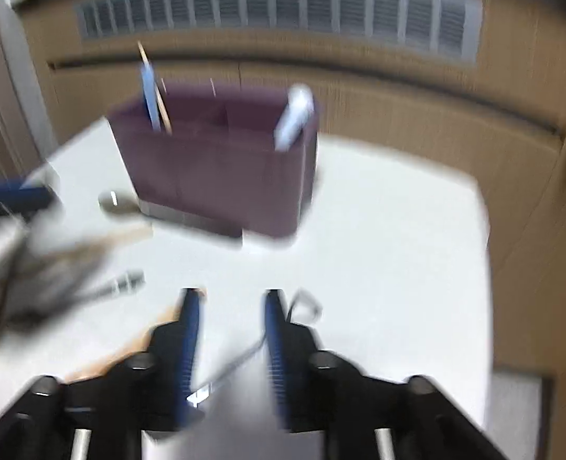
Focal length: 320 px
Looking at this photo, what's the depth of the surface at 319,308?
Answer: From the lens, the surface at 319,308 is about 0.235 metres away.
depth check: the surface at 240,115 beyond the surface at 351,290?
Answer: Yes.
Tell me which of the surface at 307,356 and the surface at 302,39 is more distant from the lens.
Answer: Of the surface at 307,356 and the surface at 302,39, the one sitting further away is the surface at 302,39.
Check: the surface at 78,390 nearer than 0.042 metres to camera?
Answer: No.
How far from the camera would you say the surface at 396,199 is?
Answer: From where the picture was taken, the surface at 396,199 is about 0.328 metres away.
What is the direct line distance between the surface at 240,115 and the surface at 319,308?
Answer: The vector from the surface at 240,115 to the surface at 319,308 has a length of 0.187 metres.
